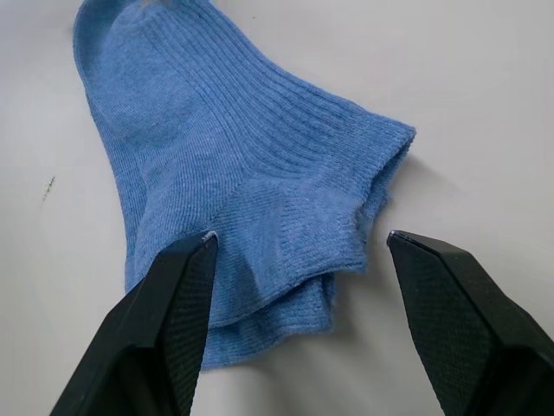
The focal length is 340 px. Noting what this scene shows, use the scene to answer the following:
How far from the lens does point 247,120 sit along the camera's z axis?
0.137 metres

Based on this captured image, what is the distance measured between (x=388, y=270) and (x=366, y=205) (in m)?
0.021

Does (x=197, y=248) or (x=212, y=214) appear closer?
(x=197, y=248)

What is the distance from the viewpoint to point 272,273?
0.324 feet

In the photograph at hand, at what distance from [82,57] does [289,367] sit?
189mm

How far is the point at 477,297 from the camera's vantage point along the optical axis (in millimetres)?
64

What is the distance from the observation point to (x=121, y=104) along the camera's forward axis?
0.160 metres

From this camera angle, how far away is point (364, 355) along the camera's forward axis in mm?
95

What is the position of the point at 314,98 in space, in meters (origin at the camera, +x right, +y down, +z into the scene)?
(0.014, -0.040, 0.126)

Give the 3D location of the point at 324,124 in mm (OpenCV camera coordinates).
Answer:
(17, -29, 121)

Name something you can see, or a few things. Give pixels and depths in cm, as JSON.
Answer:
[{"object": "cuffs", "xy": [329, 198], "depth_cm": 10.5}]

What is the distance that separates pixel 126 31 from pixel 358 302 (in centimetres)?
18.2

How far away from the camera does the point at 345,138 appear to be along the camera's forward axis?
11.6 cm

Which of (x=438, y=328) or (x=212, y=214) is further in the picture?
(x=212, y=214)

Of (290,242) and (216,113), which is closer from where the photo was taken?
(290,242)

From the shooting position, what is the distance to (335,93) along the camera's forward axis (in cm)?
12.6

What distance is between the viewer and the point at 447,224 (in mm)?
103

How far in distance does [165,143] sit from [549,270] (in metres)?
0.141
